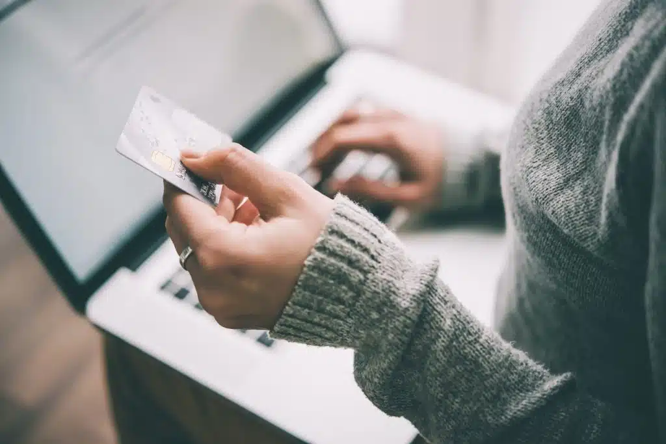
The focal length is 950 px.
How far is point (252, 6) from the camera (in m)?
0.740
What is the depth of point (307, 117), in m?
0.808
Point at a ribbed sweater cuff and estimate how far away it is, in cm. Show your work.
Position in the image: (335, 279)
Opposite edges: (307, 342), (365, 212)
Span in the image = √((365 − 307)² + (342 − 212)²) = 142 px
Actual span ≈ 8.3 cm
Depth = focal length × actual span ÷ span in the image = 950 × 8.3 ÷ 142 = 55.5 cm
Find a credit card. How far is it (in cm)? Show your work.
Position in the image: (168, 141)
Opposite edges: (134, 103), (218, 201)
Span in the image = √((218 − 134)² + (201 − 103)²) = 129 px
Actual span ≈ 7.9 cm
Depth = focal length × actual span ÷ span in the image = 950 × 7.9 ÷ 129 = 58.2 cm
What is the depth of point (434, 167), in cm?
76.1
